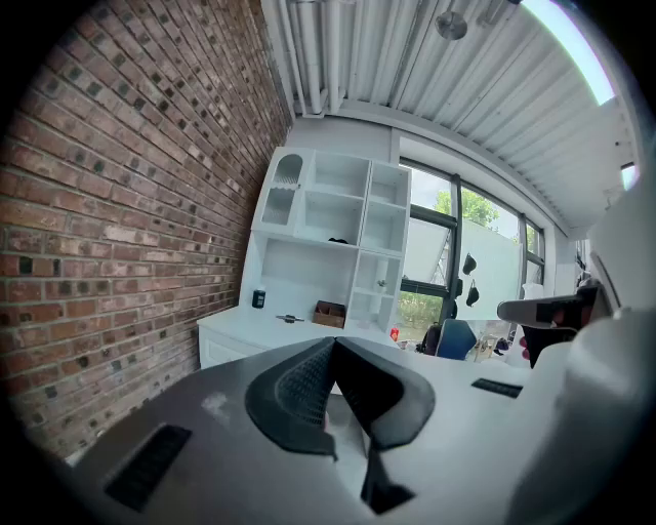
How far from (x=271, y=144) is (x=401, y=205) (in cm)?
113.1

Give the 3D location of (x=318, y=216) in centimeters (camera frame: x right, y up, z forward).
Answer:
(-9.3, 35.0, 115.8)

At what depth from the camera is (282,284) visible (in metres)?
1.210

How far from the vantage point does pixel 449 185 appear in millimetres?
1619

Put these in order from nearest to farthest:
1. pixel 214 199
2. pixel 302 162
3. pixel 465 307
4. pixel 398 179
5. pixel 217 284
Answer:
1. pixel 214 199
2. pixel 217 284
3. pixel 302 162
4. pixel 398 179
5. pixel 465 307

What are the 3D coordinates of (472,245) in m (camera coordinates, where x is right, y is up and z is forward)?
(1.832, 0.219, 1.589)

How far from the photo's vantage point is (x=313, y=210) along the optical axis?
1154mm

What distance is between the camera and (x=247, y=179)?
90.7 centimetres

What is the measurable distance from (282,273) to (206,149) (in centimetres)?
95.4

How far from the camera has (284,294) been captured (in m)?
1.208

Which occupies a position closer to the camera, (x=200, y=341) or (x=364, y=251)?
(x=200, y=341)

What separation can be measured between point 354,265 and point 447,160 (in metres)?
1.778

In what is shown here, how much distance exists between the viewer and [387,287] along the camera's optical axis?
3.360ft

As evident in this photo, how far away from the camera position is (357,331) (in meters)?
0.871

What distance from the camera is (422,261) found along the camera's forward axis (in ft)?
5.234

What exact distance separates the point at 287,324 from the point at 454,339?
58.24 inches

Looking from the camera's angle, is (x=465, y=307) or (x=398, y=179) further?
(x=465, y=307)

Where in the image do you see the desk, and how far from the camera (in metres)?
(256, 325), 0.701 metres
